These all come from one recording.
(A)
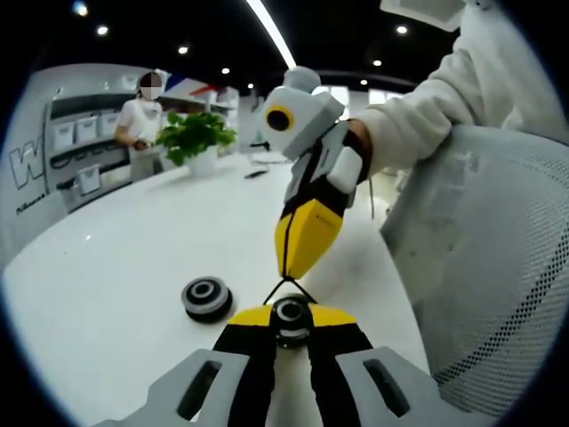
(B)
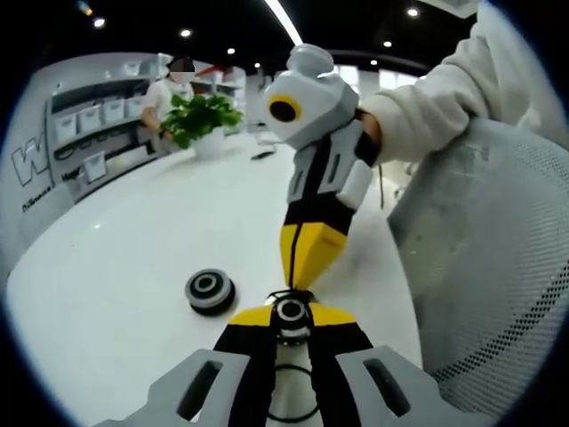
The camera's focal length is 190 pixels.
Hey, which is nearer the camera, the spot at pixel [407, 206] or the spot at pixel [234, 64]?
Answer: spot at pixel [407, 206]
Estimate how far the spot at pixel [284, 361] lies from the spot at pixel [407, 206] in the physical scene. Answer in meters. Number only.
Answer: 0.248
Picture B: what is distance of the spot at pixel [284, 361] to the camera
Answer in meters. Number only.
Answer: 0.103
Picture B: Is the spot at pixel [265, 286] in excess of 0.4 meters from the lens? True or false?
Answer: False
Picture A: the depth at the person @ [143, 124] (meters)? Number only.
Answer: 0.986
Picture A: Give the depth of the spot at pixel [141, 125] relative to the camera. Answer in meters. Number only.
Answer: 0.974
